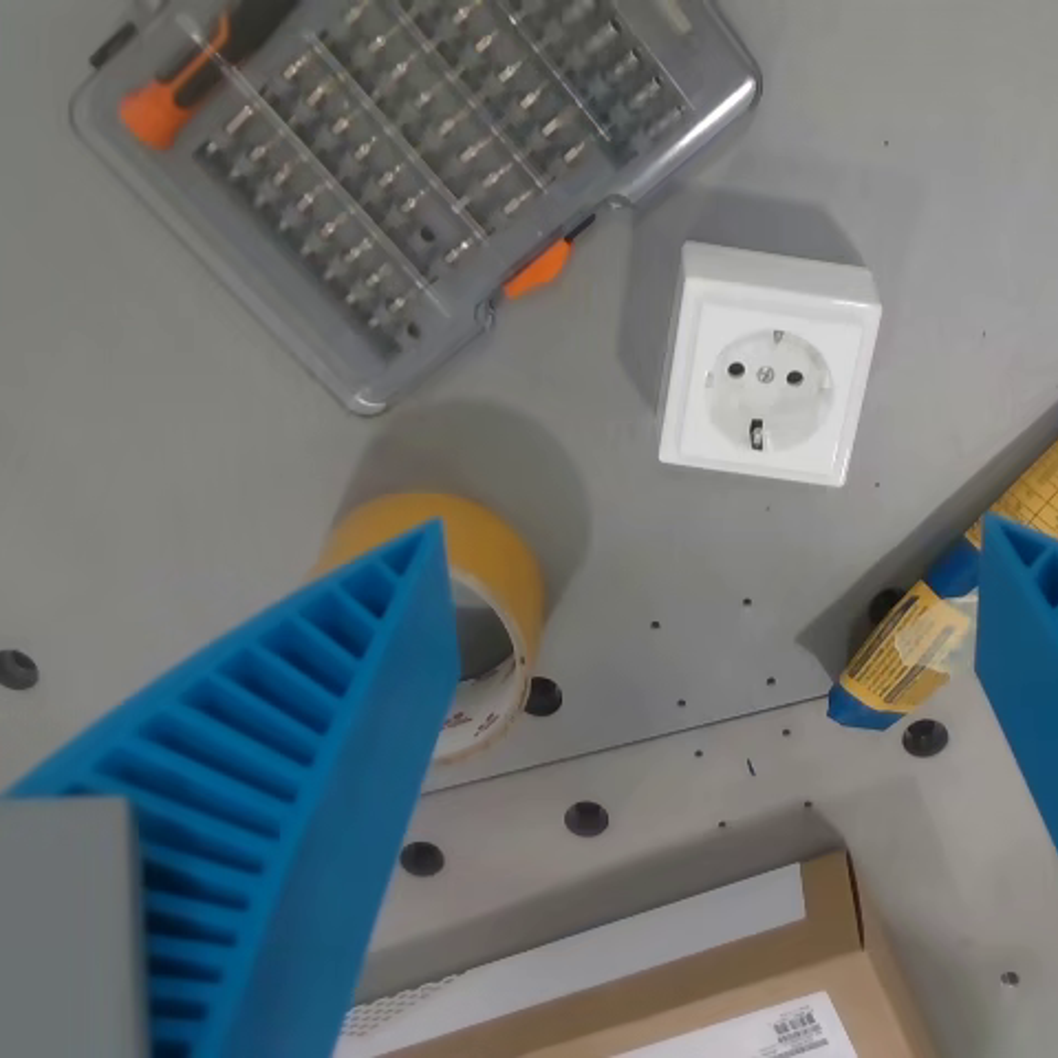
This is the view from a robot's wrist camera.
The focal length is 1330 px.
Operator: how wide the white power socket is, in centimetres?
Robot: Around 6.2 cm.
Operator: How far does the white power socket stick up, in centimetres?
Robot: Around 5.0 cm.
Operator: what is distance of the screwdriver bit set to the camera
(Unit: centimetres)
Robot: Around 41.4 cm.
